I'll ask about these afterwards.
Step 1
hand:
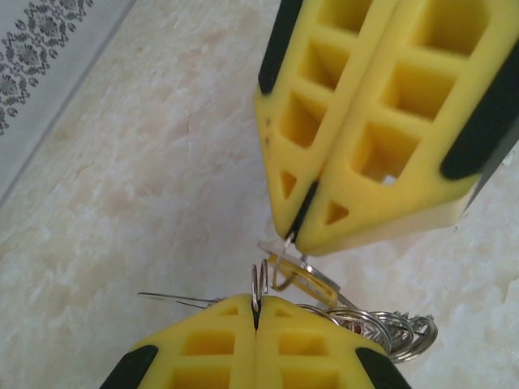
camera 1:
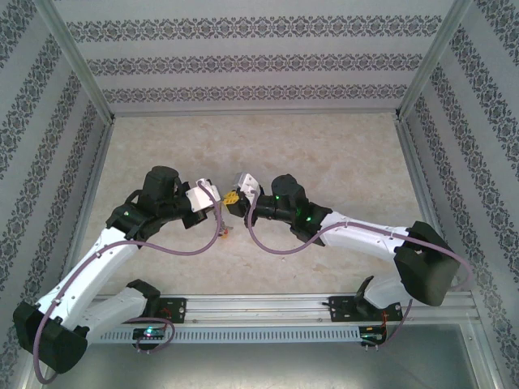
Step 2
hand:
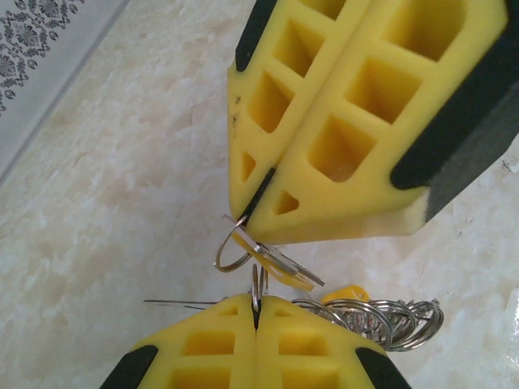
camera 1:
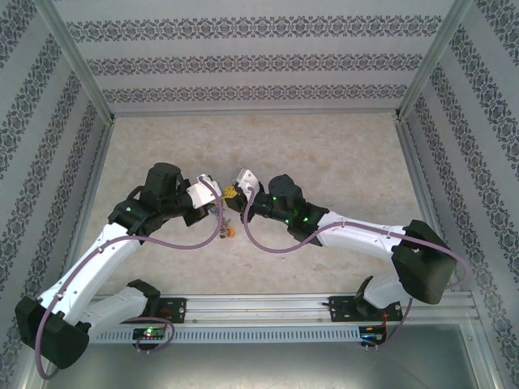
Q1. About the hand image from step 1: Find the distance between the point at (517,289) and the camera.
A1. 24.0 centimeters

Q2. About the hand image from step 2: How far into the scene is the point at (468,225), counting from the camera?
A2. 27.0 centimeters

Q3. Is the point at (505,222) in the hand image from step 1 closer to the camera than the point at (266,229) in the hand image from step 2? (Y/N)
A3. N

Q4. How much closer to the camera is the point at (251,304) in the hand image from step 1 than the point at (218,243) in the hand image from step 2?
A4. 24.9 centimeters

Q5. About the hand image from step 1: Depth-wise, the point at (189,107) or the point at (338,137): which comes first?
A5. the point at (338,137)

